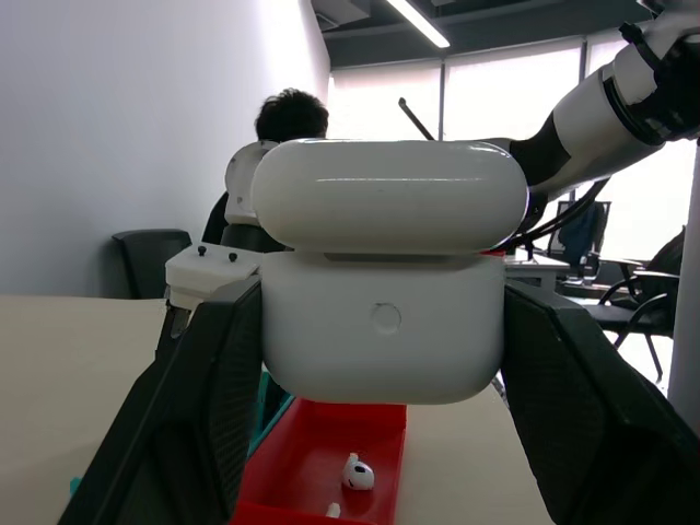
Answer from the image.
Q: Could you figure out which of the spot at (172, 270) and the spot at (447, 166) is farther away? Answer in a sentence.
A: Between the spot at (172, 270) and the spot at (447, 166), the one lying at greater depth is the spot at (172, 270).
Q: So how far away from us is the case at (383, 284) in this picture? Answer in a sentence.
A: Measured from the camera, the case at (383, 284) is 8.7 centimetres away.
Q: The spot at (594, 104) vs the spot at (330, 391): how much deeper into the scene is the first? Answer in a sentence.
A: Behind the spot at (330, 391), at a greater camera distance, sits the spot at (594, 104), by 22.6 centimetres.
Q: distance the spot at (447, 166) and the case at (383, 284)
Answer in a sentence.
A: The segment joining the spot at (447, 166) and the case at (383, 284) has a length of 2.6 centimetres.
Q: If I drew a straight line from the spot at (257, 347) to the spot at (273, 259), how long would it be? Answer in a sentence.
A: Between the spot at (257, 347) and the spot at (273, 259), the distance is 1.9 centimetres.
